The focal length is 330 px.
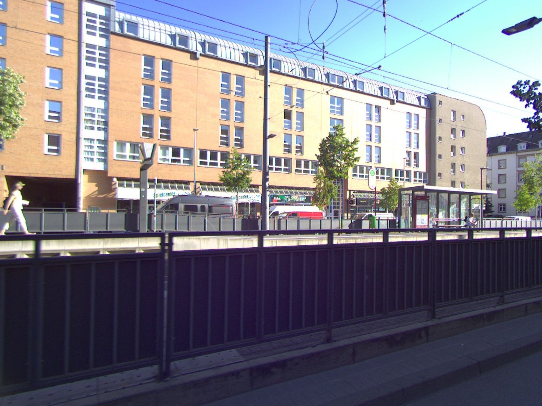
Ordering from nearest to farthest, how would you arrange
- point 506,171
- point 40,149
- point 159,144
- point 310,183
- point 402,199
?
point 402,199 → point 40,149 → point 159,144 → point 310,183 → point 506,171

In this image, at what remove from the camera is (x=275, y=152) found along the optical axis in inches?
1531

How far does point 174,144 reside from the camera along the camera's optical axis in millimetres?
34083

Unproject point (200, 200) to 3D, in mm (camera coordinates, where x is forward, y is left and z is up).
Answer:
(19765, 4124, 124)

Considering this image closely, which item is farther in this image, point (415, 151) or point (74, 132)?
point (415, 151)

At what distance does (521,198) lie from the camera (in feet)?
161

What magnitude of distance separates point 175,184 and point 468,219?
25902 mm

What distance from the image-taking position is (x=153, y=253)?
34.6 feet

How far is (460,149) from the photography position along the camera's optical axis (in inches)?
2113

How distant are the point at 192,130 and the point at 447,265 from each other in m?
33.5

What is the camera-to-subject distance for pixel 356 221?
1942 cm

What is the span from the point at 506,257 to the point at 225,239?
9.23 m

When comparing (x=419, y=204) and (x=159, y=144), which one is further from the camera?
(x=159, y=144)

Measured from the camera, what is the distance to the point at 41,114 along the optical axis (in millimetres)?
29140

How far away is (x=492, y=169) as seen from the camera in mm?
74283

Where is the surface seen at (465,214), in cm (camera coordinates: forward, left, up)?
(2295, -1372, -79)

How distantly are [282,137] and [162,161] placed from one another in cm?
1531

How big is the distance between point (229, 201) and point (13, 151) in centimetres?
2039

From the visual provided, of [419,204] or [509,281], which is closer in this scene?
[509,281]

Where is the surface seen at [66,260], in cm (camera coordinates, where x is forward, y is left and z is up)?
(921, 551, -149)

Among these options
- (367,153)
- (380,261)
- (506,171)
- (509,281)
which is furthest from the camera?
(506,171)

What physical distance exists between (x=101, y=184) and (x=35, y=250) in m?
24.0

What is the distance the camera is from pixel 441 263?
3.67 metres
